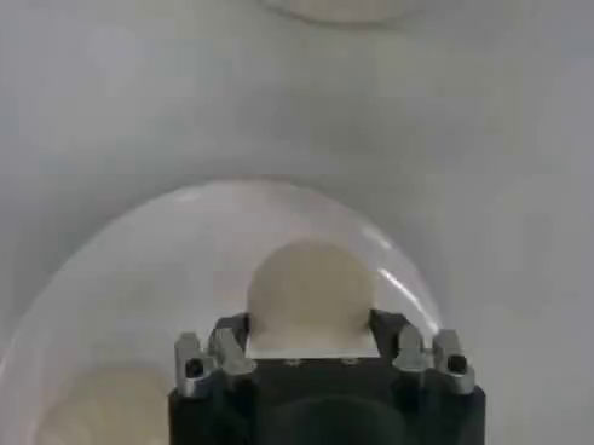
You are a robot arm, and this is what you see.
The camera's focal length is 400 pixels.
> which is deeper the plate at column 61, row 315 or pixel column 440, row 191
pixel column 440, row 191
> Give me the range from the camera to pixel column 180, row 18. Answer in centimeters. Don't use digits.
twenty-nine centimetres
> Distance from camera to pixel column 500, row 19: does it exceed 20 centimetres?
yes
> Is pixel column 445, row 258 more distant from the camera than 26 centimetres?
yes
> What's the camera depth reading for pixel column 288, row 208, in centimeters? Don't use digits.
twenty-eight centimetres
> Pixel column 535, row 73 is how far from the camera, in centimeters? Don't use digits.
thirty-eight centimetres
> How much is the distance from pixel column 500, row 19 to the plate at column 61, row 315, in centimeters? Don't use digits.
forty-four centimetres
